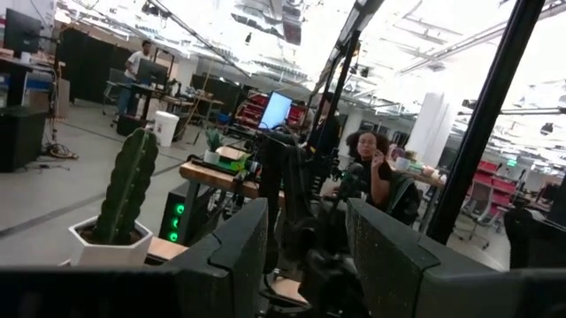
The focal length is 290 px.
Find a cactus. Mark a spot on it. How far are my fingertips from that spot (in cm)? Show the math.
Where the fingertips would meet: at (311, 211), depth ~ 11.0 cm
Cactus: at (126, 187), depth ~ 52.9 cm
Forward = object depth - fingertip depth = 52.9 - 11.0 = 41.9 cm
Right of the fingertips ~ -30.4 cm
Down from the fingertips ~ 3.0 cm
Total distance = sqrt(forward**2 + right**2 + down**2) = sqrt(41.9**2 + (-30.4)**2 + 3.0**2) = 51.9 cm
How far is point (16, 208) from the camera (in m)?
2.25
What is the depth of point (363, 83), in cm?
538.0
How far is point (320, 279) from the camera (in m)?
0.38
